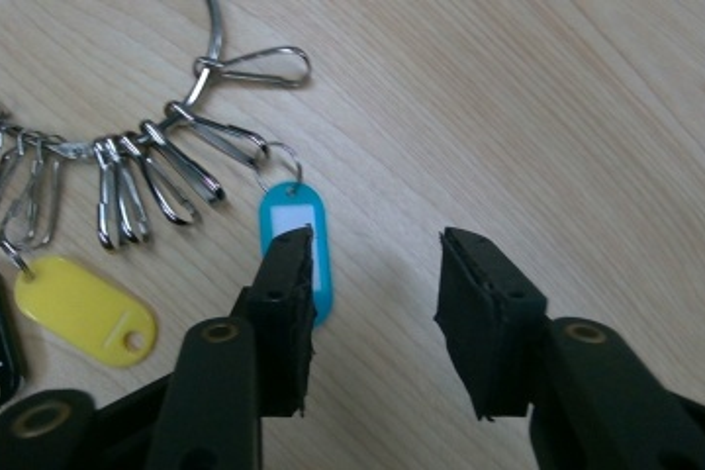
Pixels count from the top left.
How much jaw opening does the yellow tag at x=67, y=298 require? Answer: Approximately 2.1 centimetres
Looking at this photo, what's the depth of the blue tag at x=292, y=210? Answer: Approximately 13.9 centimetres
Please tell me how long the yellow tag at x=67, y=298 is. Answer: Approximately 4.4 centimetres
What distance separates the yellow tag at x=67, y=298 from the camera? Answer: Approximately 13.6 centimetres
